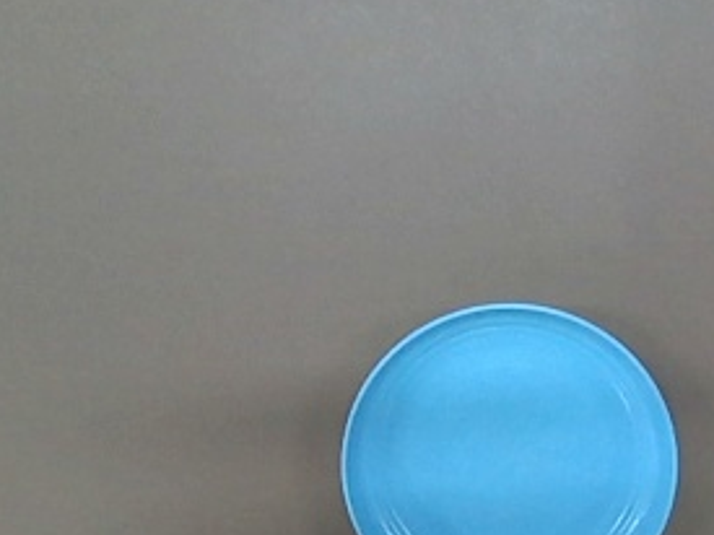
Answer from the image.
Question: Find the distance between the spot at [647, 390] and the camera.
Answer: Approx. 56.5 cm.

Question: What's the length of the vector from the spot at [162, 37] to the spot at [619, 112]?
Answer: Approx. 26.7 cm.

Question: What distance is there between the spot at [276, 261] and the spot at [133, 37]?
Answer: Approx. 15.1 cm.

